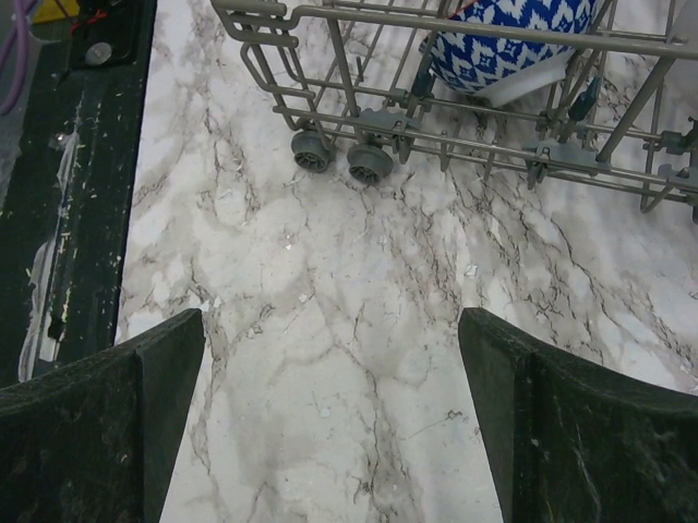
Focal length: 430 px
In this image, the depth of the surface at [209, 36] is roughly 43 centimetres.
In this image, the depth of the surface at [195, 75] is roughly 42 centimetres.
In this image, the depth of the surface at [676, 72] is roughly 34 centimetres.
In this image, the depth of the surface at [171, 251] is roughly 35 centimetres.
